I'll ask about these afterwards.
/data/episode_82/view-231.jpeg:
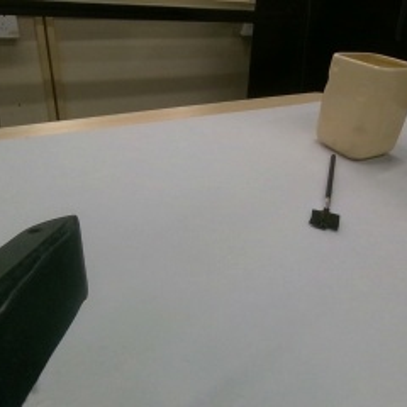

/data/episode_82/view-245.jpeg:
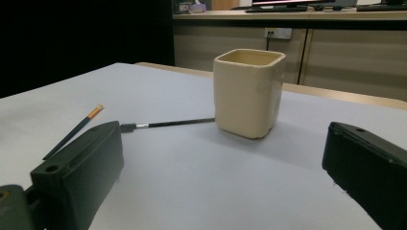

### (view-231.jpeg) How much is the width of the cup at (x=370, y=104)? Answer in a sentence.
I'd put it at 3.9 in.

